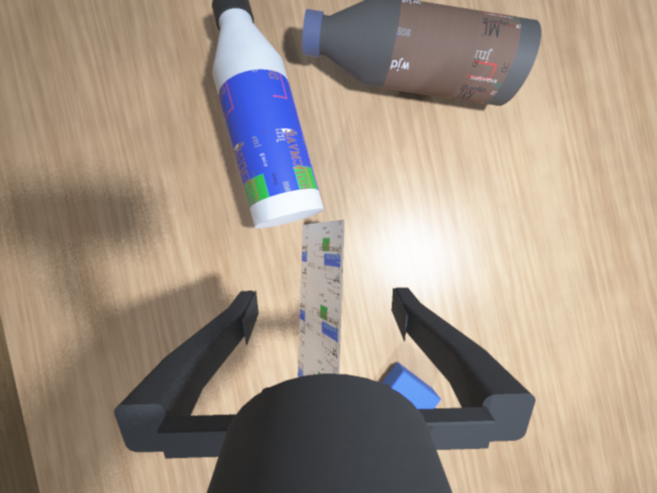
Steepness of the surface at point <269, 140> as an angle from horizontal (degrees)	7
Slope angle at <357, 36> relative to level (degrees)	38
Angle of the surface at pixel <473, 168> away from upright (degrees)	90
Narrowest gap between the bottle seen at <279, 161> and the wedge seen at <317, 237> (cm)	0.5
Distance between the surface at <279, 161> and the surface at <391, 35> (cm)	11.8
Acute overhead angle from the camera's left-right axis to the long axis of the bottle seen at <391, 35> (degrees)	8
